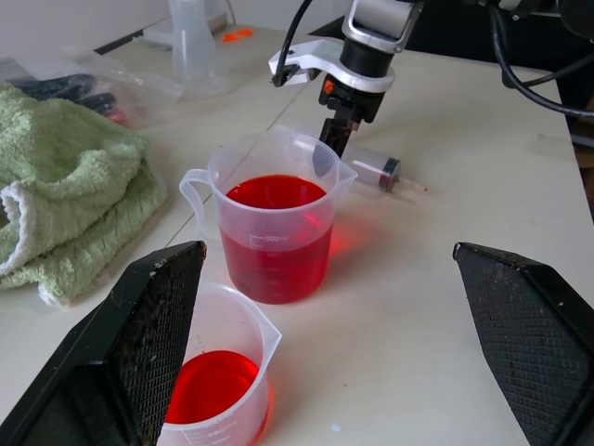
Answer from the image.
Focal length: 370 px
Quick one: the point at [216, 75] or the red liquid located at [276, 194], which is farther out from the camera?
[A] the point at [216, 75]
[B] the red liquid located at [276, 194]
[A] the point at [216, 75]
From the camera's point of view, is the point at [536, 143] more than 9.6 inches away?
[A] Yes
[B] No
[A] Yes
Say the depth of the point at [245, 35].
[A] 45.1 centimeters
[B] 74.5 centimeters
[B] 74.5 centimeters
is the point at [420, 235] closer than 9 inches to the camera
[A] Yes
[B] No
[B] No
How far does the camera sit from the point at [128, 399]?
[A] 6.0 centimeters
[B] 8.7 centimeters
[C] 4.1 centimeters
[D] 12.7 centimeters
[A] 6.0 centimeters
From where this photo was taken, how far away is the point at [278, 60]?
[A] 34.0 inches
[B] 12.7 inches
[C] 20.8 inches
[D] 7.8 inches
[B] 12.7 inches
